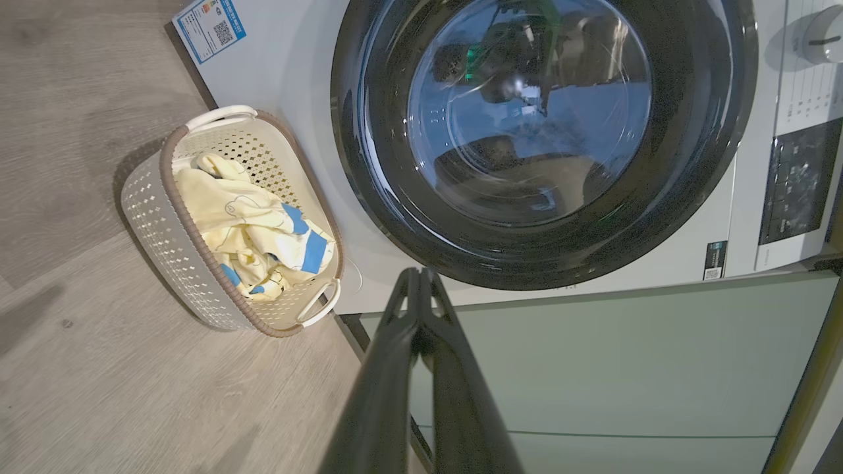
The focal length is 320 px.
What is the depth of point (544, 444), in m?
0.763
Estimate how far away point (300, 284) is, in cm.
55.3
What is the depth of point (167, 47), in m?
0.503
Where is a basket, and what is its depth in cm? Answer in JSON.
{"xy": [238, 132], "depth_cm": 47.5}
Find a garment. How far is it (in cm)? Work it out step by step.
Position in the image: (271, 247)
Edge pixels: (178, 171), (304, 280)
Apparent size = √((304 − 178)² + (280 − 171)²) = 167 px
Actual size ≈ 24.0 cm
Distance = focal length × actual size ÷ apparent size = 320 × 24.0 ÷ 167 = 46.0 cm
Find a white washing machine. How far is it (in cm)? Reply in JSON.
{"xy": [569, 147], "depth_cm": 42.9}
